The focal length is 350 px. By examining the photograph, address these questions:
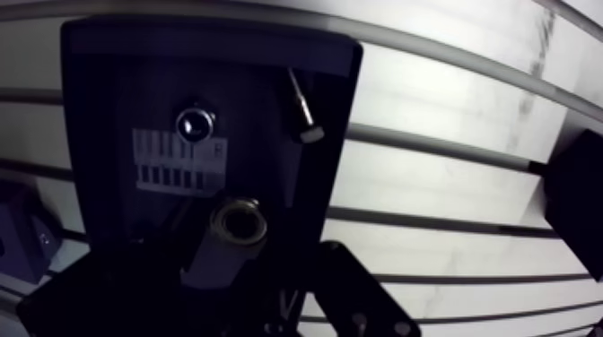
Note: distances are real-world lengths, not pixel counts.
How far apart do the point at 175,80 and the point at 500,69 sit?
17.0 centimetres

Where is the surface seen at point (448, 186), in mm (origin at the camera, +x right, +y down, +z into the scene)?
(88, 5, 188)

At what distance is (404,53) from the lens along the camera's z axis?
0.151 m

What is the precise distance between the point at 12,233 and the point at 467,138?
290 millimetres

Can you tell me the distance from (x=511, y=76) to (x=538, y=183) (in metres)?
0.079

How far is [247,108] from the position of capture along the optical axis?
156 mm

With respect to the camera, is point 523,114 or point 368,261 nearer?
point 523,114

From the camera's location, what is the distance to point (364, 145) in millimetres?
175

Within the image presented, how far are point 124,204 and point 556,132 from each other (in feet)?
0.880

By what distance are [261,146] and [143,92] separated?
0.211 feet

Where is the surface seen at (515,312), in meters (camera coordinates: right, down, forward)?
(0.208, 0.129, 0.262)

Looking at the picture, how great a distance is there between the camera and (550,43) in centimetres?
14.4

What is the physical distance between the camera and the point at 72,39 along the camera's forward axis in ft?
0.370

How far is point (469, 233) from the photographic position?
208 mm

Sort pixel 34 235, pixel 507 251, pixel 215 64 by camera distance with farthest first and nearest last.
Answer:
pixel 507 251 > pixel 34 235 > pixel 215 64

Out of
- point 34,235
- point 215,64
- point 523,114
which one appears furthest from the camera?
point 34,235

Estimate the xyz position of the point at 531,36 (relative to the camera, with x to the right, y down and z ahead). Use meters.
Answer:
(0.126, -0.077, 0.143)

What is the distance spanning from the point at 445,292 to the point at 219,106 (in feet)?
0.688

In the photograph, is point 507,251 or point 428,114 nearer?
point 428,114

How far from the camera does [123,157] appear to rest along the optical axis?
16.6 centimetres

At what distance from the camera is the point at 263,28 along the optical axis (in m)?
0.117

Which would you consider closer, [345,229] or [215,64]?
[215,64]

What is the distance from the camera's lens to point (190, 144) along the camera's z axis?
16.3 cm
